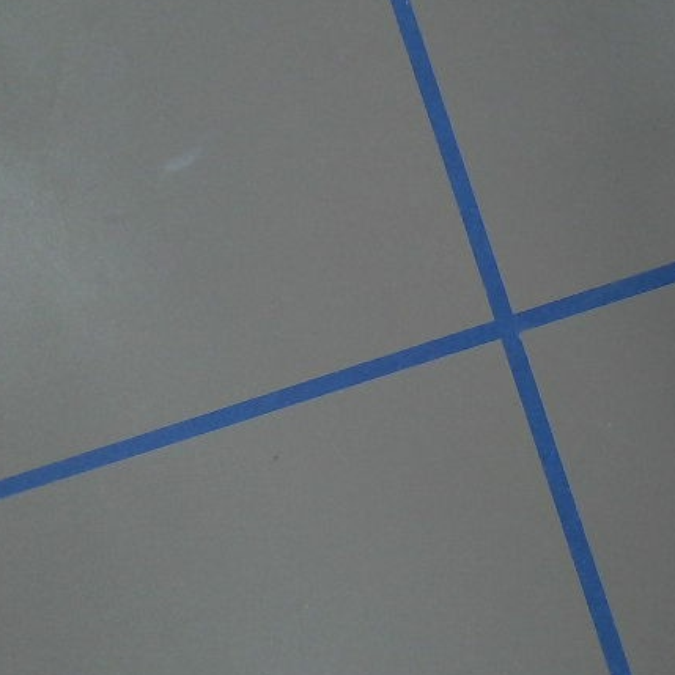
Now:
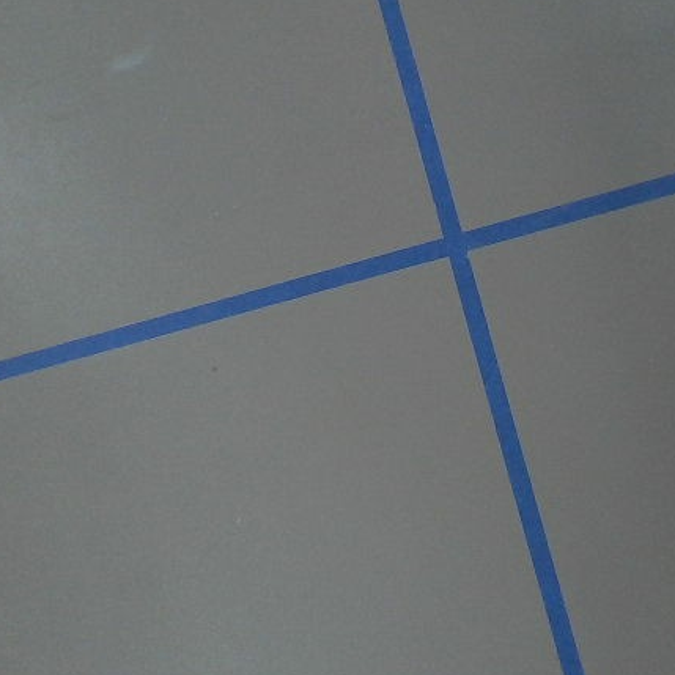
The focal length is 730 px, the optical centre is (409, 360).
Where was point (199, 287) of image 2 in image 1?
[257, 378]
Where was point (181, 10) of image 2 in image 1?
[229, 110]
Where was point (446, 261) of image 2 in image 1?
[498, 344]
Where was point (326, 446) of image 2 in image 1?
[388, 531]
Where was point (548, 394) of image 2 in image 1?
[607, 472]
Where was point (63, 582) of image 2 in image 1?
[138, 672]
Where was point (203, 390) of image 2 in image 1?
[266, 480]
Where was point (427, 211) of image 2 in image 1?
[477, 295]
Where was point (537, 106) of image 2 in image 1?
[582, 185]
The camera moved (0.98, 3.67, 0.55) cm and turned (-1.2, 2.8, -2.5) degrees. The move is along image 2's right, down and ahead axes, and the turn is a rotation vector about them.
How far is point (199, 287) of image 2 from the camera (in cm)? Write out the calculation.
Match in image 1: (257, 378)
Lens distortion: small
Without the rotation = (257, 378) rotated by (1.2, -2.8, 2.5) degrees = (219, 355)
Parallax in y = 355 − 287 = 68 px
Pixels from centre = 355 − 360 = -5 px
Depth = (focal length × move down − pixels from centre × move ahead) / parallax = (730 × 3.67 − (-5) × 0.55) / 68 = (2679.1 − (-2.75)) / 68 = 2681.85 / 68 = 39.4 cm
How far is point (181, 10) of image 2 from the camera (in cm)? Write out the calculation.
Match in image 1: (229, 110)
Lens distortion: small
Without the rotation = (229, 110) rotated by (1.2, -2.8, 2.5) degrees = (201, 81)
Parallax in y = 81 − 10 = 71 px
Pixels from centre = 81 − 360 = -279 px
Depth = (focal length × move down − pixels from centre × move ahead) / parallax = (730 × 3.67 − (-279) × 0.55) / 71 = (2679.1 − (-153.45)) / 71 = 2832.55 / 71 = 39.9 cm
